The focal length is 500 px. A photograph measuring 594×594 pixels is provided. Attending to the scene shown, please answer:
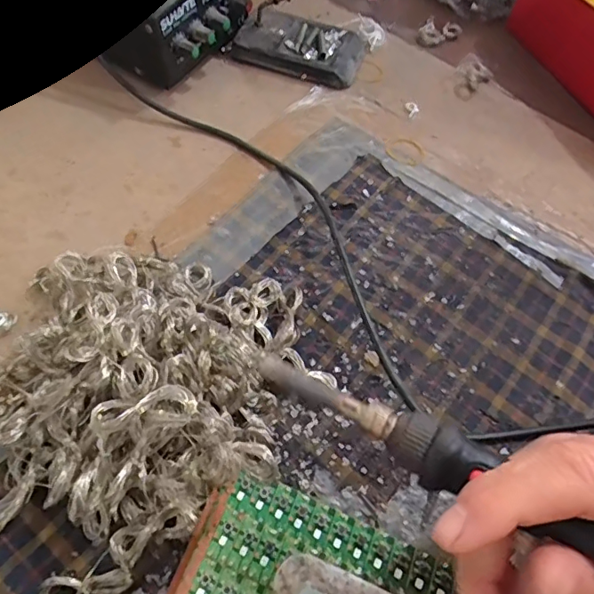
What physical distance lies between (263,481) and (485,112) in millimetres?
346

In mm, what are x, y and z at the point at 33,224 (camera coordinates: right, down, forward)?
(-183, -51, 345)

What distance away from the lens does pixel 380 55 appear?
444 mm

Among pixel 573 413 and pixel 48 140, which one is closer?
pixel 573 413

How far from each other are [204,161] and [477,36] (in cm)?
30.1

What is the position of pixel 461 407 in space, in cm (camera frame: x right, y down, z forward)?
(9.6, 6.4, 30.1)

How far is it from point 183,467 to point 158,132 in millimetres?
258

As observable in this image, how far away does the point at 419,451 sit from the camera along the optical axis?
0.547 feet

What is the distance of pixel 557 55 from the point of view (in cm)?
43.1

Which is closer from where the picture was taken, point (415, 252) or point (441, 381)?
point (441, 381)

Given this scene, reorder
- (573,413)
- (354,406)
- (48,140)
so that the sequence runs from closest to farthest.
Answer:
1. (354,406)
2. (573,413)
3. (48,140)

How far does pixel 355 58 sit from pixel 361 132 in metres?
0.083

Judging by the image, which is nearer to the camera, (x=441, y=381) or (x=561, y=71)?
(x=441, y=381)

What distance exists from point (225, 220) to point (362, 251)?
3.82 inches

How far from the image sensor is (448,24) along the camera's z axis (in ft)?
1.529

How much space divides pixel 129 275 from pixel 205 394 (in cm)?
8.9

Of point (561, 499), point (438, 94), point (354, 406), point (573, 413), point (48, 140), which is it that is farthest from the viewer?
point (438, 94)

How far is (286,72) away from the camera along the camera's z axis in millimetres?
424

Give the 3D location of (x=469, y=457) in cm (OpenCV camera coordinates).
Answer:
(5.6, 5.2, 16.7)

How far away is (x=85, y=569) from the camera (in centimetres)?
24.8

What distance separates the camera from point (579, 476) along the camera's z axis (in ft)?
0.474

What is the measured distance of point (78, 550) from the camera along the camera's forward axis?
0.828 ft

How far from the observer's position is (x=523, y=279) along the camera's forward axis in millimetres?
346
